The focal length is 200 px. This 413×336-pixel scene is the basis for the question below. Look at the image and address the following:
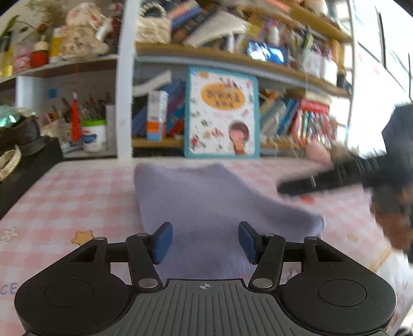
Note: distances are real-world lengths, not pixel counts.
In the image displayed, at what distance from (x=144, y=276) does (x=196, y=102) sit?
21.36 inches

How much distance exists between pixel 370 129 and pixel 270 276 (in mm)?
936

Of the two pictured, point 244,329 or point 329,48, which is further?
point 329,48

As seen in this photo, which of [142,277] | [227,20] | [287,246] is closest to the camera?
[142,277]

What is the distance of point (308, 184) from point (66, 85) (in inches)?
35.51

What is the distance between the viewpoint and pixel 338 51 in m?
0.64

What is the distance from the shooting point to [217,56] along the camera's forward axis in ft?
1.76

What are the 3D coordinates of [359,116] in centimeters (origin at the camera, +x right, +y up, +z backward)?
(71.2, 25.3, -68.3)

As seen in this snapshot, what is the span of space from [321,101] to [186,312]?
94.1cm

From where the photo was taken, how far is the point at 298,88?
28.93 inches

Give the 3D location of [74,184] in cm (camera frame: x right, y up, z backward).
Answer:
(-27.6, -3.0, -33.7)

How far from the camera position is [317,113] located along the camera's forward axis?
2.440 feet

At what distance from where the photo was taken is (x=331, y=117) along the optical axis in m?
0.75

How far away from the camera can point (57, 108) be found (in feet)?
1.82

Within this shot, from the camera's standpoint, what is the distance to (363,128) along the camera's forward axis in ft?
2.19

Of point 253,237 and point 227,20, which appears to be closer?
point 253,237

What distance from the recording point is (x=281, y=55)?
0.56m
